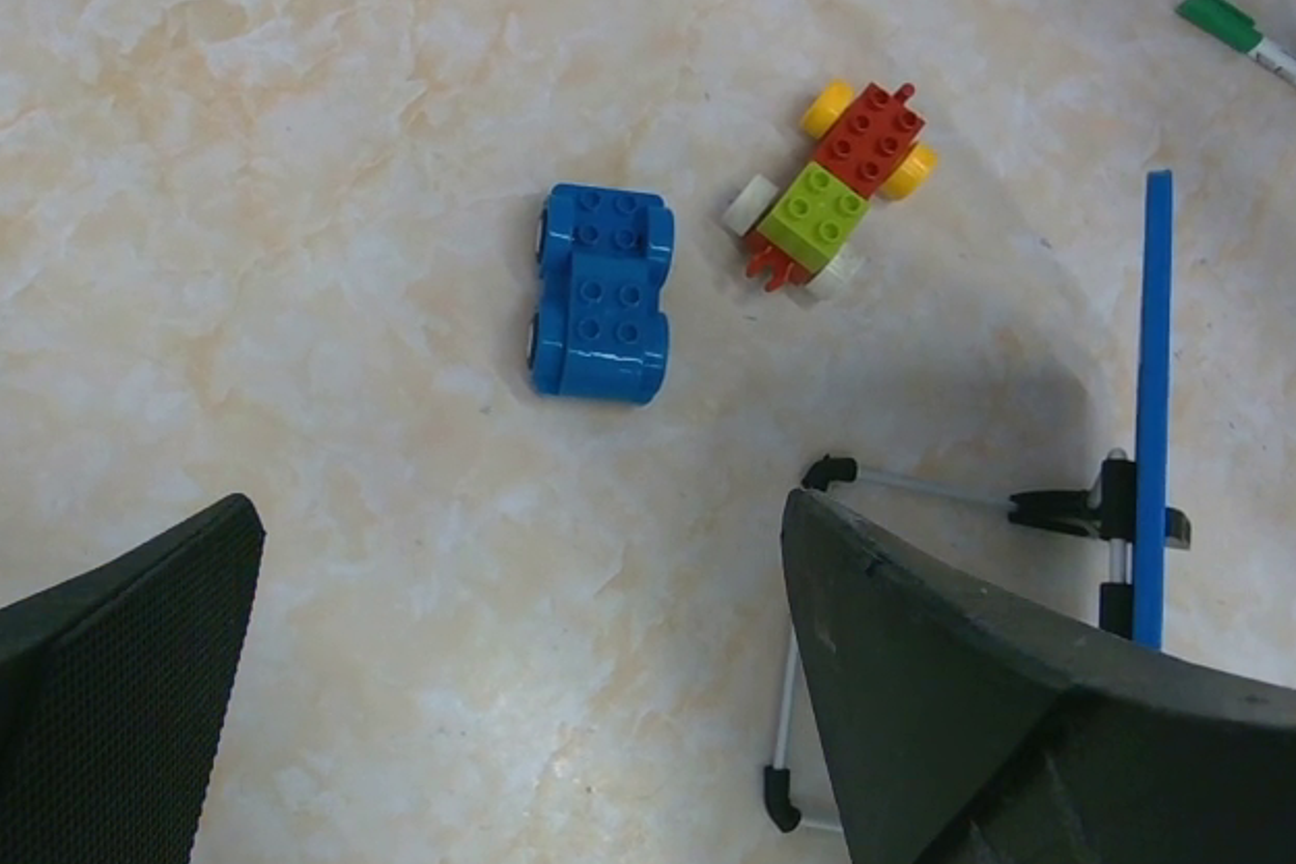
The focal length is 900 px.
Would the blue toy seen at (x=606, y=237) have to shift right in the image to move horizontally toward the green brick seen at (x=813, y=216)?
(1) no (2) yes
(2)
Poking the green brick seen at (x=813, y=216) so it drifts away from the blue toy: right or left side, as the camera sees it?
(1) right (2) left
(2)
